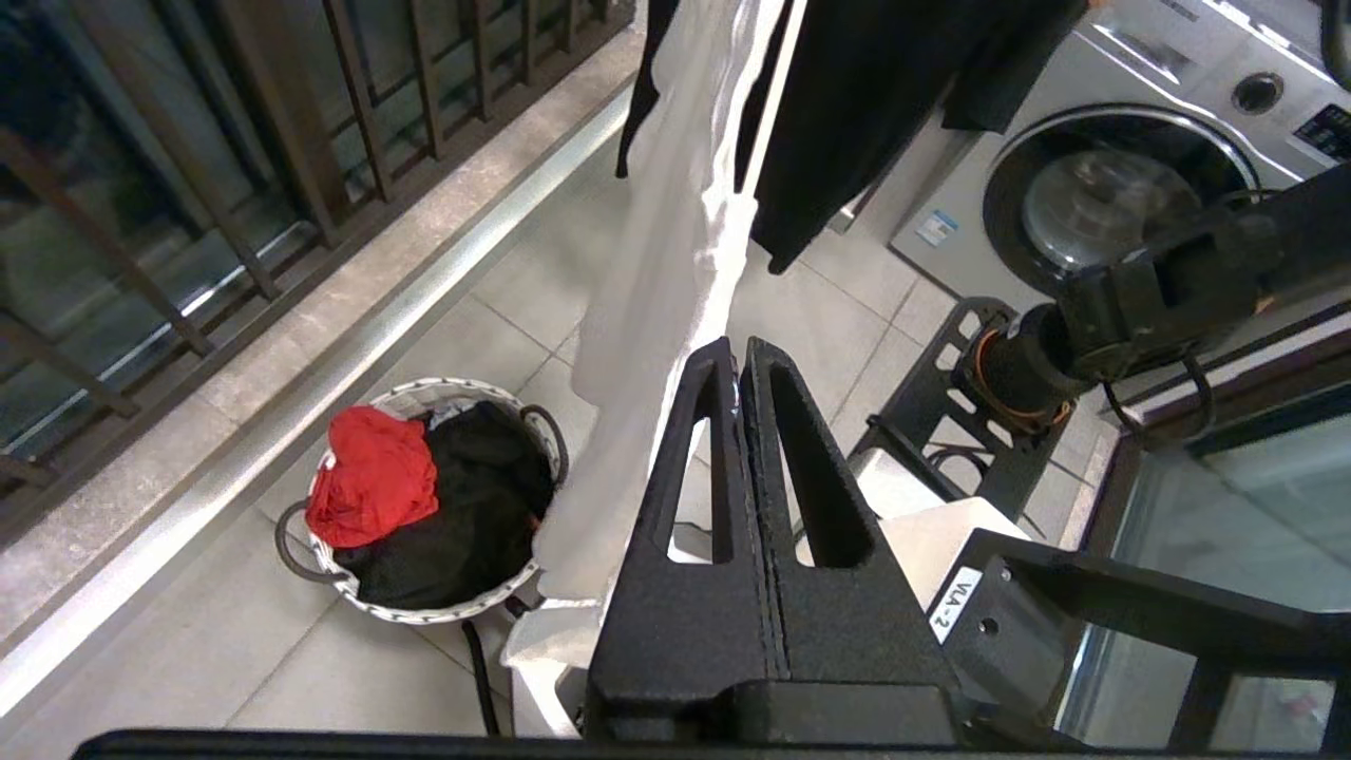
**Width across the red cloth at pixel <373, 488>, please. Give it in centimetres. Roughly is fine.**
18 cm

**Give the depth of the laundry basket at pixel <348, 585> relative to the camera. Give it in centimetres. Roughly is fine.**
97 cm

**Estimate how far the black garment at pixel <476, 518> lies from the laundry basket at pixel <348, 585> in the physical scene. Give it in centimetres. Roughly is fine.**
19 cm

**Depth reading at the black garment at pixel <476, 518> (centimetres)? Roughly is fine.**
104 cm

**What distance separates the red cloth at pixel <373, 488> from the camera (centimetres)? Roughly is fine.**
98 cm

